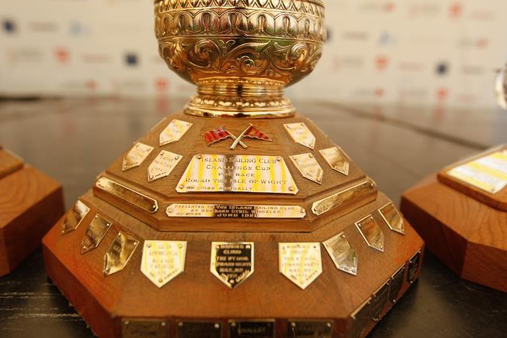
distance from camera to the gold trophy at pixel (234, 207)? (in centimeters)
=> Approximately 35.3 centimeters
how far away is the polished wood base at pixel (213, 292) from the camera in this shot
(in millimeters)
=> Approximately 323 millimeters
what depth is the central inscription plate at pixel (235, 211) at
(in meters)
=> Approximately 0.352 meters
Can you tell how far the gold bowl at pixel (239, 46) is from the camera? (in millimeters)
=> Approximately 381 millimeters
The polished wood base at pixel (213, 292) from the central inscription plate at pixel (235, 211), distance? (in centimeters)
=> Approximately 6.5 centimeters
